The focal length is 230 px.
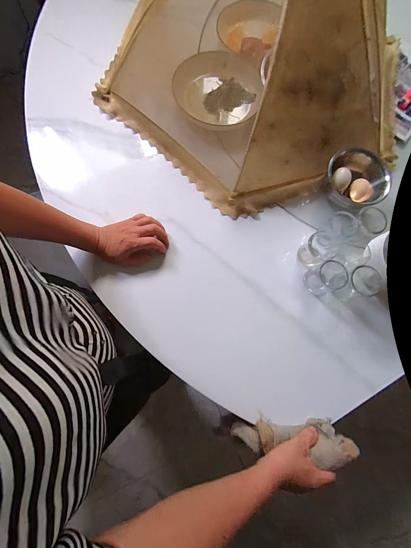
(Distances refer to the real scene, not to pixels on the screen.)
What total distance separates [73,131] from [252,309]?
0.56m

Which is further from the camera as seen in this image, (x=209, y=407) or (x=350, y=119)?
(x=209, y=407)

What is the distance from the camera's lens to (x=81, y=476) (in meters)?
0.18

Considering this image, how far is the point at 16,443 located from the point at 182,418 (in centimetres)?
118.7

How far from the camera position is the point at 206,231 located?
0.49 metres

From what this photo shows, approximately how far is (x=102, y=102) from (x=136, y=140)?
12.8 centimetres

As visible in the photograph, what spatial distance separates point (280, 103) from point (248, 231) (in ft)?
0.78

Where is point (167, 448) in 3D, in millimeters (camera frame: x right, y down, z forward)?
(-172, 787, 1052)

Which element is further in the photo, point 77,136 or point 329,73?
point 77,136

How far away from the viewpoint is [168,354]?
0.43 meters

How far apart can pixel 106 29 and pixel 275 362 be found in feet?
3.84

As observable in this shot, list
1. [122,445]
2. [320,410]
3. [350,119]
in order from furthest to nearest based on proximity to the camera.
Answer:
[122,445] > [350,119] > [320,410]

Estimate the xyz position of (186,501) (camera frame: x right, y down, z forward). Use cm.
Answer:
(-2.3, 27.7, 28.4)

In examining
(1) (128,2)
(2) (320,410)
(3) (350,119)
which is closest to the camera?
(2) (320,410)

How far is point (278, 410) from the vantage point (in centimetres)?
42.1

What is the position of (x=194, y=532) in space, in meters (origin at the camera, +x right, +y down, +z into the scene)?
(-0.012, 0.290, 0.261)

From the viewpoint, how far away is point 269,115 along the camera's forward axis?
16.48 inches

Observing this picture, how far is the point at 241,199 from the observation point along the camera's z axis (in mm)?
491

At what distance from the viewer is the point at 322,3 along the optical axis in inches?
15.69

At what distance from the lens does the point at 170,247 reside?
0.47m

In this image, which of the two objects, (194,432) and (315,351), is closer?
(315,351)

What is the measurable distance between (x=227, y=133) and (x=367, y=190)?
0.32 metres

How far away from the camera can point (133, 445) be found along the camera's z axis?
3.521ft
